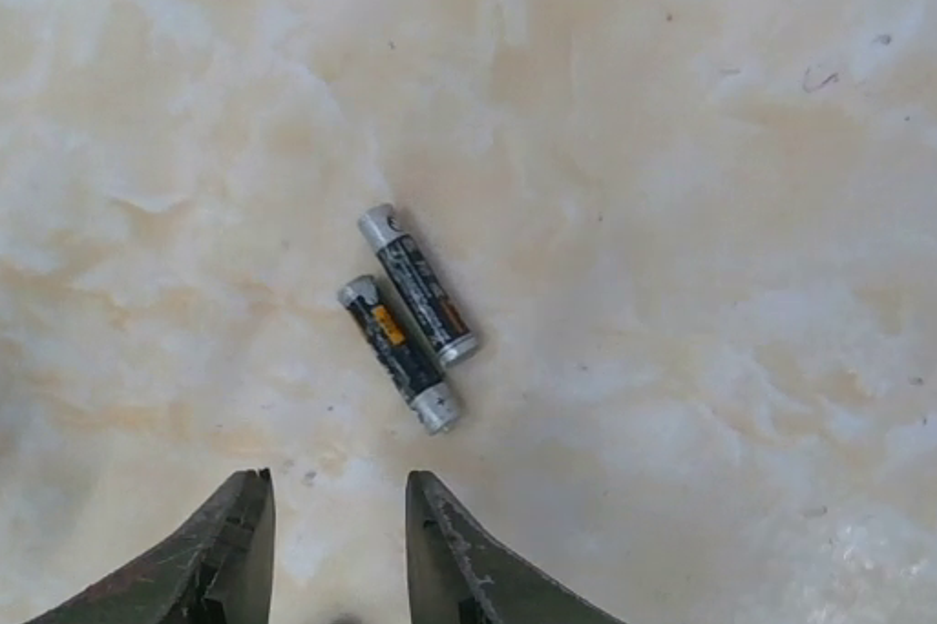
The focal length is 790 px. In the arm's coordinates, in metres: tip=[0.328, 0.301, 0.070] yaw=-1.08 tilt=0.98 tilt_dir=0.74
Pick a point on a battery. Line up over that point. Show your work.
Battery: pixel (404, 360)
Going straight down, the gripper lands at: (409, 474)
Error right in the picture ≈ 0.001 m
Error up in the picture ≈ 0.028 m
Picture right, in the arm's axes = (cos(yaw), sin(yaw)) = (cos(-1.08), sin(-1.08)) = (0.471, -0.882)
Picture up, in the arm's axes = (-sin(yaw), cos(yaw)) = (0.882, 0.471)
Move = error right × picture right + error up × picture up = 0.001 × (0.471, -0.882) + 0.028 × (0.882, 0.471) = (0.025, 0.012) m
Goal = tip + move = (0.328, 0.301) + (0.025, 0.012) = (0.353, 0.313) m
Length of the move = √(0.025² + 0.012²) = 0.028 m
Lined up before moving (within 0.02 m)? 0.028 ≥ 0.02, so no
